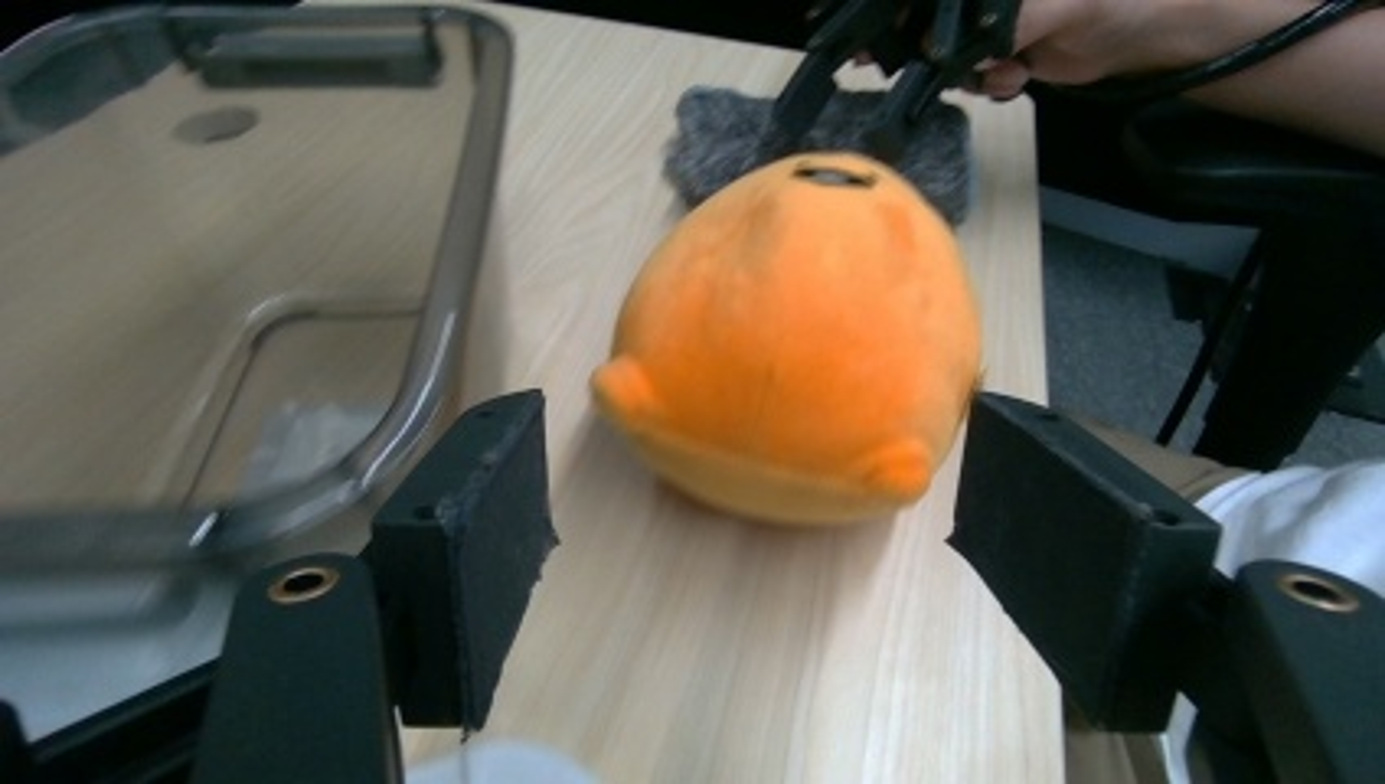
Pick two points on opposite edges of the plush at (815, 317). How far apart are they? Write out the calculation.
Physical span ≈ 13.1 cm
Endpoints: (719, 509), (889, 170)
Span in pixels = √((889 - 719)² + (509 - 170)²) = 379 px
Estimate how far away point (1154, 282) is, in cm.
143.9
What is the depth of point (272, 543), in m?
0.12
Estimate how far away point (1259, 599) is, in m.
0.06
